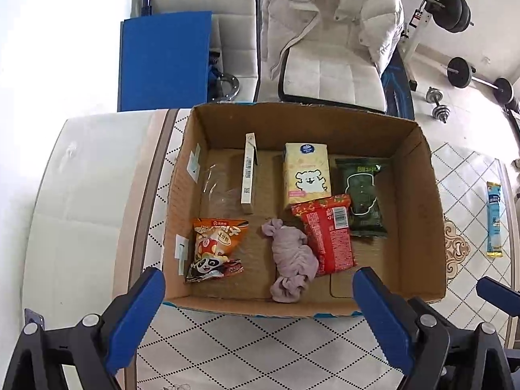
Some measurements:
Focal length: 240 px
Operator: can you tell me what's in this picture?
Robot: an open cardboard box holding a few colourful packets, a thin white box and a crumpled cloth sits on a patterned surface, with robot arms at the bottom and a chair and some weights behind.
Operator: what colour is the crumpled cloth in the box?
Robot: the crumpled cloth is a dusty pinkish mauve.
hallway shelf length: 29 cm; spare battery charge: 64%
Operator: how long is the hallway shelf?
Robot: 29 cm
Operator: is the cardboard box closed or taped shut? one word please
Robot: open
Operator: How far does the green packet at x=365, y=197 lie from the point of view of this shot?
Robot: about 328 mm
